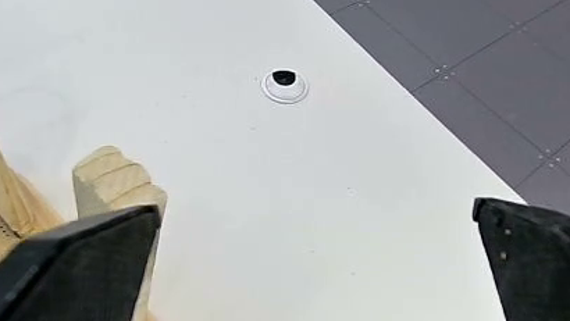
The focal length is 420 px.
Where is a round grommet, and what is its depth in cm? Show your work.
Location: (285, 86)
Endpoints: (263, 86), (307, 86)
Size in pixels = 307 − 263 = 44 px
True size ≈ 5.3 cm
Depth = focal length × true size / size in pixels = 420 × 5.3 / 44 = 50.6 cm
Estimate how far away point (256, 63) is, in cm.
52.1
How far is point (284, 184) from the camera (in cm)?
44.0
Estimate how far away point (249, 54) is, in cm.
52.6
